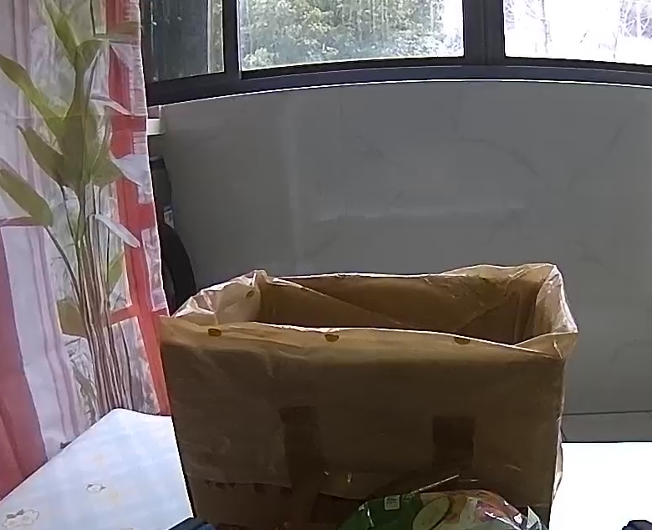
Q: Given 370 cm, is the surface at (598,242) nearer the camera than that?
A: yes
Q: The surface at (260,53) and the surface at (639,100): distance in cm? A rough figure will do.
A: roughly 110 cm
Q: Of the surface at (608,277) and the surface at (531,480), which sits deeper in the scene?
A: The surface at (608,277) is deeper.
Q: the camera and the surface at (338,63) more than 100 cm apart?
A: yes
